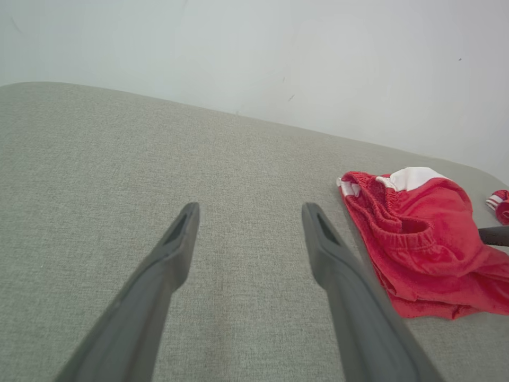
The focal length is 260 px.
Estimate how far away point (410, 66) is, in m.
0.590
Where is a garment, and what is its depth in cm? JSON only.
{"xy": [449, 279], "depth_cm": 22.0}
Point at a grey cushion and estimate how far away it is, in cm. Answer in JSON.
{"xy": [58, 170], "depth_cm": 23.6}
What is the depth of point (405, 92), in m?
0.628
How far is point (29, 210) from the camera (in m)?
0.199
